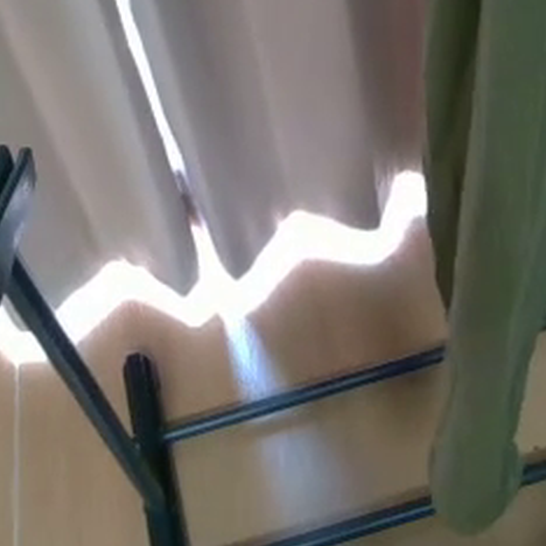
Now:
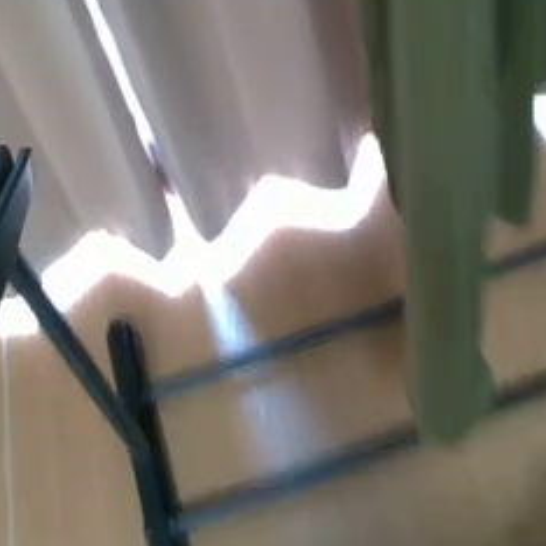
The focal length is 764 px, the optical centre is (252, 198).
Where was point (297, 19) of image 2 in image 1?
[342, 56]
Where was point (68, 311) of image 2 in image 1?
[83, 341]
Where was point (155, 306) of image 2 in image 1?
[174, 338]
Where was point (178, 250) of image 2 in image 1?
[203, 286]
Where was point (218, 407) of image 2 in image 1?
[235, 452]
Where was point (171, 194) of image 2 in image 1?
[198, 226]
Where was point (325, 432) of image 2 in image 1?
[346, 485]
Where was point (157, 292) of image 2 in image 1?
[177, 323]
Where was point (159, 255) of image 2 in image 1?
[183, 290]
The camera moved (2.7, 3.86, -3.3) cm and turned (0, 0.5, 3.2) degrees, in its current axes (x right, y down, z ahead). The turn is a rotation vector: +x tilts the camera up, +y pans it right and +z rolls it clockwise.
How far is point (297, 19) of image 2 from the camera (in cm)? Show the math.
Match in image 1: (342, 56)
Lens distortion: small
With the camera's turn undone = (342, 56) rotated by (0, -0.5, -3.2) degrees = (327, 52)
Parallax in y = 52 - 19 = 33 px
Pixels from centre = 52 - 198 = -146 px
Depth = (focal length · move down - pixels from centre · move ahead) / parallax = (764 · 3.86 - (-146) · (-3.3)) / 33 = (2949.04 - 481.8) / 33 = 2467.24 / 33 = 74.8 cm
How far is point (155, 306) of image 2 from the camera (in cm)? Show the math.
Match in image 1: (174, 338)
Lens distortion: small
With the camera's turn undone = (174, 338) rotated by (0, -0.5, -3.2) degrees = (175, 342)
Parallax in y = 342 - 306 = 36 px
Pixels from centre = 342 - 198 = 144 px
Depth = (focal length · move down - pixels from centre · move ahead) / parallax = (764 · 3.86 - 144 · (-3.3)) / 36 = (2949.04 - (-475.2)) / 36 = 3424.24 / 36 = 95.1 cm
